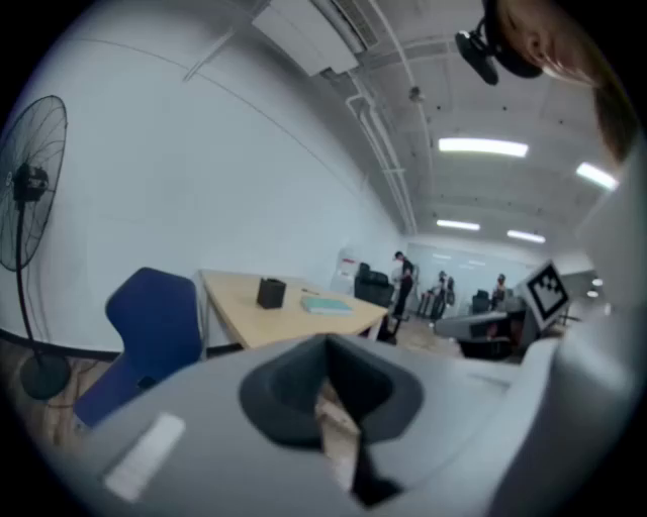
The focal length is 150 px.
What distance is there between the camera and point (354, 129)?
1990mm

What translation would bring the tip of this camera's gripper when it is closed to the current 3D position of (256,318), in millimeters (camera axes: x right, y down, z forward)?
(-247, 160, 379)

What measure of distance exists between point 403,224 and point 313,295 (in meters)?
5.23

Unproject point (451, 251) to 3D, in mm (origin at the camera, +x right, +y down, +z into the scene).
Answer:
(4185, -200, 4184)

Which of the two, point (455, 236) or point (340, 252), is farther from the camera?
point (455, 236)

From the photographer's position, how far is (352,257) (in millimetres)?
2038

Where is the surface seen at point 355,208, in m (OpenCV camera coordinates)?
(0.487, -0.784, 2.317)

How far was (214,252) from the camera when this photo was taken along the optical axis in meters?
0.95

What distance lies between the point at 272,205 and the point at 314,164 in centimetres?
73.2

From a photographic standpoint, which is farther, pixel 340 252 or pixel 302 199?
pixel 340 252

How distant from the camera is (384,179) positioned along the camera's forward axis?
10.392 feet

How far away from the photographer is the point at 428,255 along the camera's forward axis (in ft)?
15.01

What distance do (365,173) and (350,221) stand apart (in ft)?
3.31

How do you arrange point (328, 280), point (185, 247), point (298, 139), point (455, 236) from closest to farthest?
1. point (185, 247)
2. point (298, 139)
3. point (328, 280)
4. point (455, 236)

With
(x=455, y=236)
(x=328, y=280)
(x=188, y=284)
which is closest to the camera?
(x=188, y=284)

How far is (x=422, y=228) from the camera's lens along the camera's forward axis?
15.758ft

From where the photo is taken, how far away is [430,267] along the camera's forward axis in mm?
4473

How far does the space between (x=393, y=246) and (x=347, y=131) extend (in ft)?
11.43

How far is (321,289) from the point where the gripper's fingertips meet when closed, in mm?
1197

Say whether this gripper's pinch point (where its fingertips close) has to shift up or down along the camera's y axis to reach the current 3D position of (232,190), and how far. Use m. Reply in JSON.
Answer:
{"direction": "up", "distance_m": 0.550}

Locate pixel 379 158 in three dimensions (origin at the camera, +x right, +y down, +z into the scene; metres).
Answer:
(0.844, -1.536, 2.018)

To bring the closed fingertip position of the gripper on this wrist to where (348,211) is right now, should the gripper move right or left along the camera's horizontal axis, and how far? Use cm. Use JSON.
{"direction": "right", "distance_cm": 34.1}

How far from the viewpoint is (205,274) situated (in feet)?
2.67

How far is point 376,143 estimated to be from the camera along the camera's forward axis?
1736 millimetres

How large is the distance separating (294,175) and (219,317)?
143.0 centimetres

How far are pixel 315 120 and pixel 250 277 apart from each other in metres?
1.82

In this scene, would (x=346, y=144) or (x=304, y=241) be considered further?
(x=346, y=144)
